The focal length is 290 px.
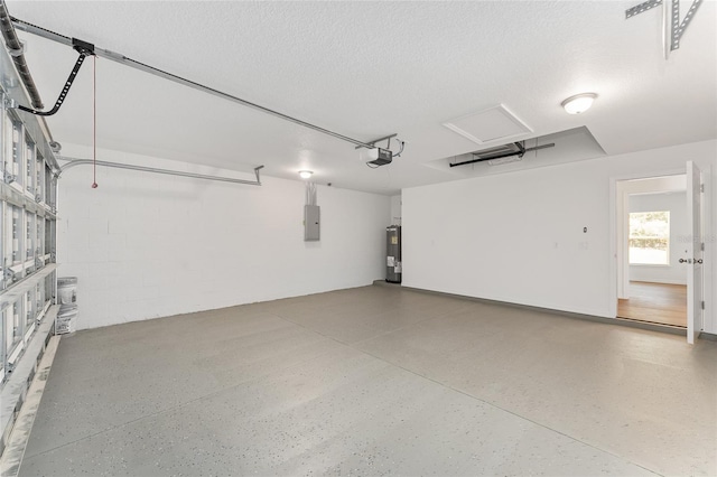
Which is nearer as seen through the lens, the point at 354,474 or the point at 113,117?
the point at 354,474

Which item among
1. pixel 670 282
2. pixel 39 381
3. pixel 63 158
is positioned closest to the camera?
pixel 39 381

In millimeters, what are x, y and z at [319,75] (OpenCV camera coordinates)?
(-289, -1218, 2193)

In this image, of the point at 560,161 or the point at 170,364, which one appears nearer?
the point at 170,364

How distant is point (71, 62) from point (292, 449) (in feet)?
9.62

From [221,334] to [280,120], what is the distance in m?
2.73

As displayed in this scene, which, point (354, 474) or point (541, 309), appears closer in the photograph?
point (354, 474)

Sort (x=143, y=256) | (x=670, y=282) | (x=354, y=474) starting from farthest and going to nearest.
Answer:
(x=670, y=282) → (x=143, y=256) → (x=354, y=474)

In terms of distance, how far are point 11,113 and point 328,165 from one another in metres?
3.42

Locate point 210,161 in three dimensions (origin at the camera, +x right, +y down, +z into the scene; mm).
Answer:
(-2362, -1221, 4672)

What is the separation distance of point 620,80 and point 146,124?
4388 mm

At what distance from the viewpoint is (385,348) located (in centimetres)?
328

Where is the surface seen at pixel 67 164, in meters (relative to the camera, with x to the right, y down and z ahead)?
(-3.53, -0.91, 3.57)

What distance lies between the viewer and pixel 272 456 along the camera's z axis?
166cm

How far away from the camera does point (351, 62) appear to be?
2029mm

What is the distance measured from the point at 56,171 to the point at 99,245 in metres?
1.07

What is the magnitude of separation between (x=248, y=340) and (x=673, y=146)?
5.99 metres

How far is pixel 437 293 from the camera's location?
634 cm

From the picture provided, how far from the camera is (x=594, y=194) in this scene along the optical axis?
14.5 feet

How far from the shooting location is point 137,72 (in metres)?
2.16

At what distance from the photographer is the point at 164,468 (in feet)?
5.16

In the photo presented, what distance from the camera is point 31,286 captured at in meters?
1.84

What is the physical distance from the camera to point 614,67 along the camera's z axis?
2.08 meters
